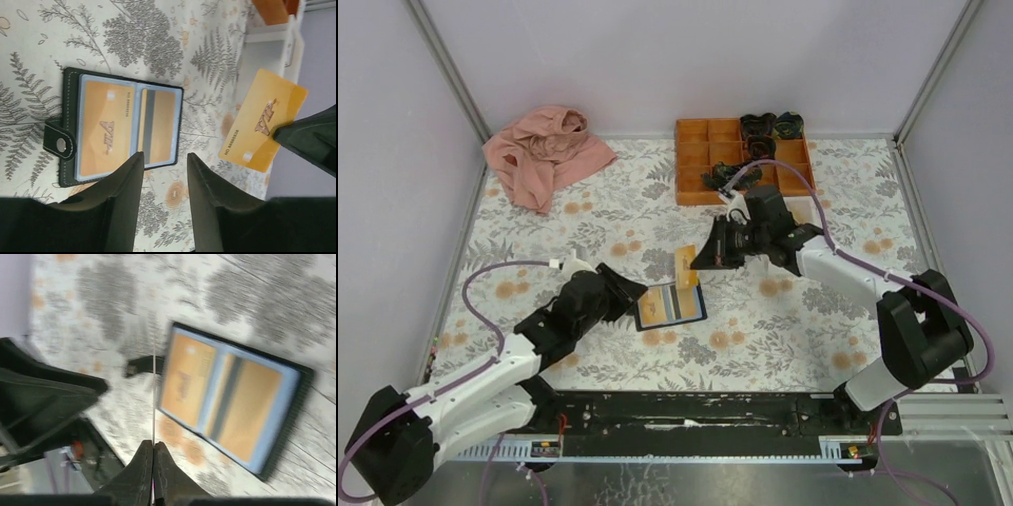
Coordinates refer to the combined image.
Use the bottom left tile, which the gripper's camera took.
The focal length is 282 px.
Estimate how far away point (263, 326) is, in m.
0.23
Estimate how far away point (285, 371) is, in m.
0.21
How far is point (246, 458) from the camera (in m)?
0.25
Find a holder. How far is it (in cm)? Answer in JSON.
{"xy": [303, 393], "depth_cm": 20.7}
